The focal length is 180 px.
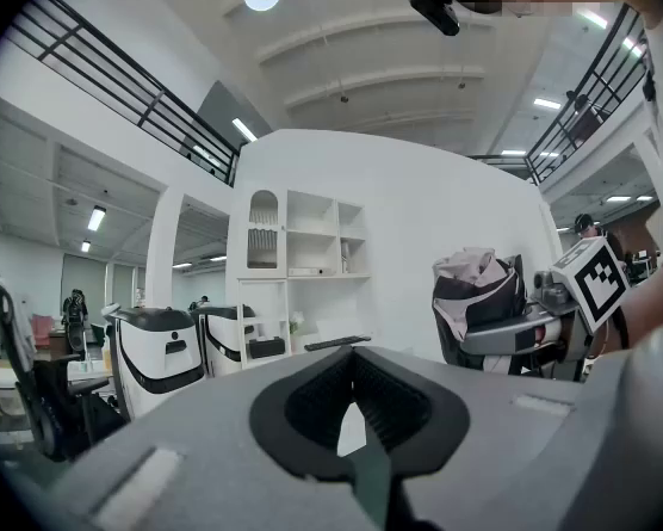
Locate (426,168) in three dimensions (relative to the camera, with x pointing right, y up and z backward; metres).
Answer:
(0.947, 0.985, -1.535)

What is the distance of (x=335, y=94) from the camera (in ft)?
11.169

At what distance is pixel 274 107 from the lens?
3.387 meters

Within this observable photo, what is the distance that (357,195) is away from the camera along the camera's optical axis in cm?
167.1

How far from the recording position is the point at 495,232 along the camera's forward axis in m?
1.227

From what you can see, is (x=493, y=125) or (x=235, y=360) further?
(x=493, y=125)

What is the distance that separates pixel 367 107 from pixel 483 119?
3313 millimetres

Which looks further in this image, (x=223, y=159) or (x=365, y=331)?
(x=223, y=159)

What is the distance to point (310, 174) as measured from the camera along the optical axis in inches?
77.15

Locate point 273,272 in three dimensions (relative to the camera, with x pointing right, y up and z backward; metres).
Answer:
(-0.354, -0.044, -1.081)

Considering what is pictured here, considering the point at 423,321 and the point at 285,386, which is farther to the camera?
the point at 423,321

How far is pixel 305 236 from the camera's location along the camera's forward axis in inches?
51.54

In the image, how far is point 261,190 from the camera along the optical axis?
3.683 ft

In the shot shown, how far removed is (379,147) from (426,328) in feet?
6.303

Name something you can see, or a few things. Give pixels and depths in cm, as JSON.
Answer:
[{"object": "jacket", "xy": [478, 298], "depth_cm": 15.4}]

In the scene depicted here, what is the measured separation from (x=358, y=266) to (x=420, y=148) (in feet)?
4.931

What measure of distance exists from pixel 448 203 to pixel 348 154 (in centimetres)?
122.9

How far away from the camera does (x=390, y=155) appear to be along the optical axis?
1688 mm
